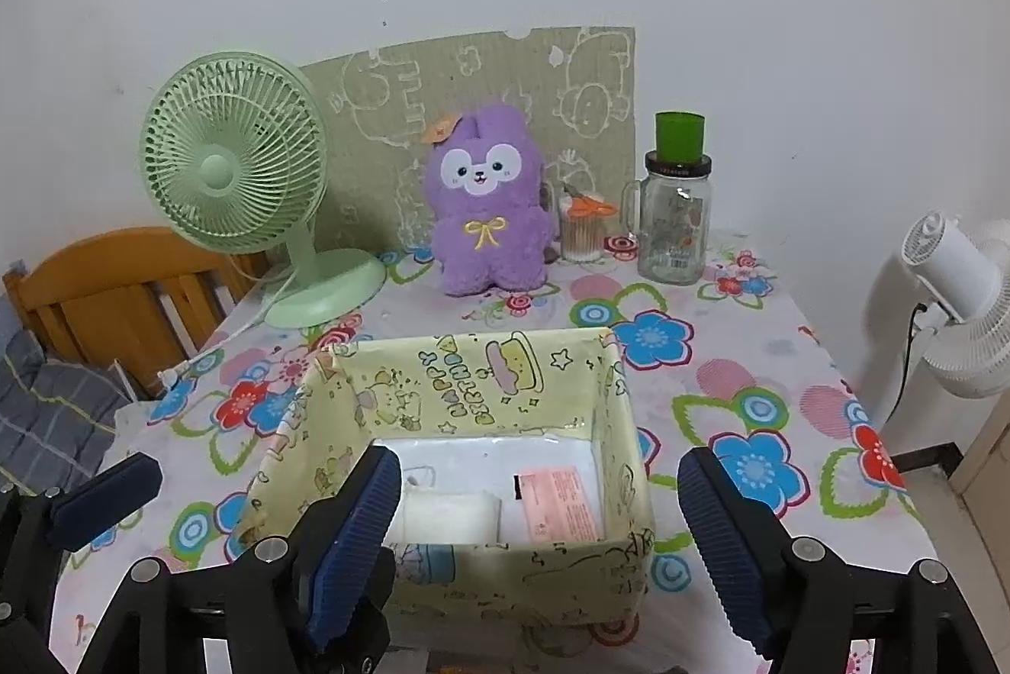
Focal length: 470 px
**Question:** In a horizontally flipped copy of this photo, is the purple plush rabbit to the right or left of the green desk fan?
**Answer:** Left

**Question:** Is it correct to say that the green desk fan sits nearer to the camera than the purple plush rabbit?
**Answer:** Yes

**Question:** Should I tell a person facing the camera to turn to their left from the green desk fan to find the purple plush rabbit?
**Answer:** Yes

